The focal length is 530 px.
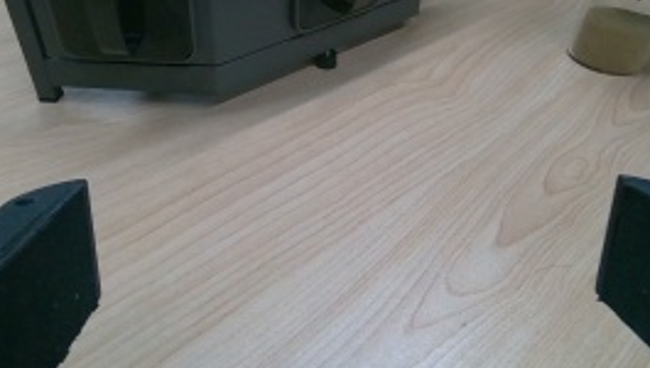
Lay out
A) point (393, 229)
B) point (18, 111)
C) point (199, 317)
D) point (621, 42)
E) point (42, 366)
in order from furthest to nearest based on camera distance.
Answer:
point (621, 42), point (18, 111), point (393, 229), point (199, 317), point (42, 366)

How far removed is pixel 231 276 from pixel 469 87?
0.870ft

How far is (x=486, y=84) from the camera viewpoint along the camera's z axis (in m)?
0.44

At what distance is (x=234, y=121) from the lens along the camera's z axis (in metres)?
0.38

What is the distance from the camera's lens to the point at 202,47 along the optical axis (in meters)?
0.35

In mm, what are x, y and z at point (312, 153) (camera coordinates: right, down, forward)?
(-9, -20, 354)

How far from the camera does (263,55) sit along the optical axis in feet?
1.27

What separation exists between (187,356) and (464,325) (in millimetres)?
130

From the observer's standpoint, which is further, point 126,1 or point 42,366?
point 126,1

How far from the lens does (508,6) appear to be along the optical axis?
1.902ft

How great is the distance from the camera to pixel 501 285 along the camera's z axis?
28.1 cm

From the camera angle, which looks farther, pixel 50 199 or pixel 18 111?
pixel 18 111

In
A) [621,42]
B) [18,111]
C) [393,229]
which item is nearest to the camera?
[393,229]

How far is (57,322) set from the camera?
0.260 feet

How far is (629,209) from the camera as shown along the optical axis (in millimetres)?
91

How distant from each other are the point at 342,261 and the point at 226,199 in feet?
0.26

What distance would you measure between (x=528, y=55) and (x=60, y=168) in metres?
0.40

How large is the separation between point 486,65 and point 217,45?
0.798 ft

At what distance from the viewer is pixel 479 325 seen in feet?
0.86

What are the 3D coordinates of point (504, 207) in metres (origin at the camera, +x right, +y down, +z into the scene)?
(0.106, 0.014, 0.327)

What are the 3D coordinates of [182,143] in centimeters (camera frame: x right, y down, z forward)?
(-9.6, -2.7, 35.1)

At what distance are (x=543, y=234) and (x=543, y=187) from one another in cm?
4.5

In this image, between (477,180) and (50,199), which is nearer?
(50,199)
